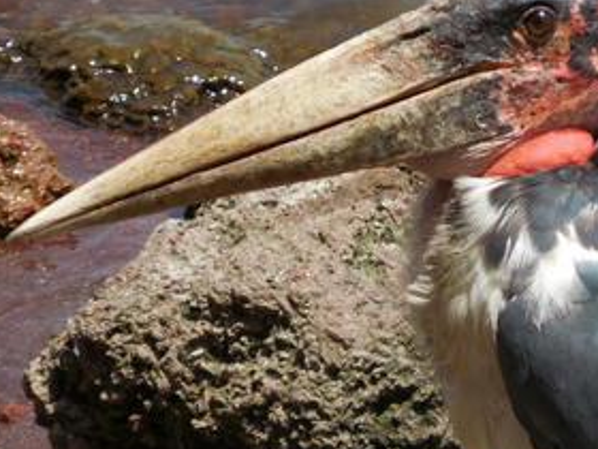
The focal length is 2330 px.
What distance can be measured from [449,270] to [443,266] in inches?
1.2

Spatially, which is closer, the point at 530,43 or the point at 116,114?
the point at 530,43

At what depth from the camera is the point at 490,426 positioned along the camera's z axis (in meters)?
4.71

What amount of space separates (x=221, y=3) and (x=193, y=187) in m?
5.73

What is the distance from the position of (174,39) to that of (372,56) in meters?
5.02

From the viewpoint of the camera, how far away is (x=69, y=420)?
19.5 feet

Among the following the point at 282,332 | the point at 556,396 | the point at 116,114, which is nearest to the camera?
the point at 556,396

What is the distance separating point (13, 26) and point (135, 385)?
473cm

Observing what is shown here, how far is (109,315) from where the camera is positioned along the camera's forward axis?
5712 mm

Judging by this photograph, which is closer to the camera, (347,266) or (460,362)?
(460,362)

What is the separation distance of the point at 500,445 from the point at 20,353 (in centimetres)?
280

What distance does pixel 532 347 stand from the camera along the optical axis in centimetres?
436

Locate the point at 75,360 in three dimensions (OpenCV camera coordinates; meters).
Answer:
(-0.56, 0.34, 5.87)

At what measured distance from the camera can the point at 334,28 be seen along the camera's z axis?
1007 centimetres

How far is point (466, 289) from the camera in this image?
15.1 ft

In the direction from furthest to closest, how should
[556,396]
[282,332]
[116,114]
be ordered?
[116,114] > [282,332] > [556,396]

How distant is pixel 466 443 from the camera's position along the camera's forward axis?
4.85 m

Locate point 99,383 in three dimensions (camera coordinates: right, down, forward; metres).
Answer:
(-0.49, 0.39, 5.80)

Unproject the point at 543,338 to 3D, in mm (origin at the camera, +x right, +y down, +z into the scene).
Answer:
(457, 214, 4352)

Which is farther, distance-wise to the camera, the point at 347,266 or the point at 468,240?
the point at 347,266

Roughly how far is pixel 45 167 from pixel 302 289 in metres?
2.42

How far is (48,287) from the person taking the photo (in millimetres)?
7628

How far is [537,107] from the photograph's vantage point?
477 cm
